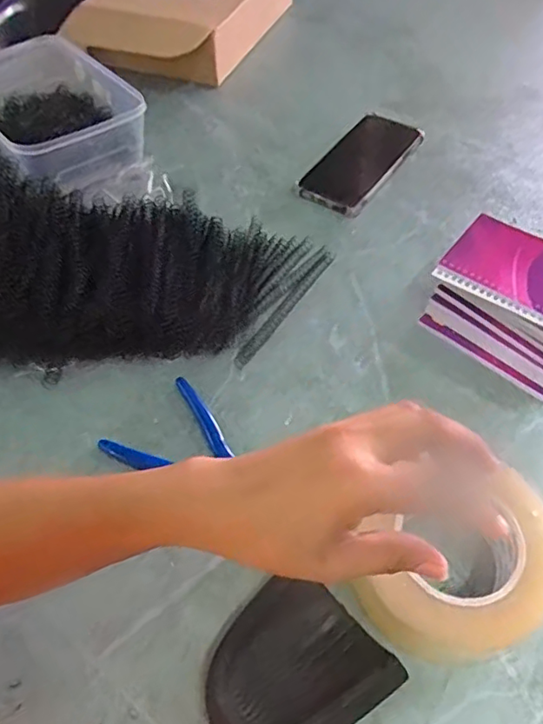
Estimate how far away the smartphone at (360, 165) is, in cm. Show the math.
Opposite edges: (396, 120), (321, 205)
True size across the line of sight ~ 12.9 cm
Size in pixels = sqrt((396 - 321)**2 + (205 - 120)**2) = 113 px
Focal length ~ 580 px
Depth = focal length * true size / size in pixels = 580 * 12.9 / 113 = 66.2 cm
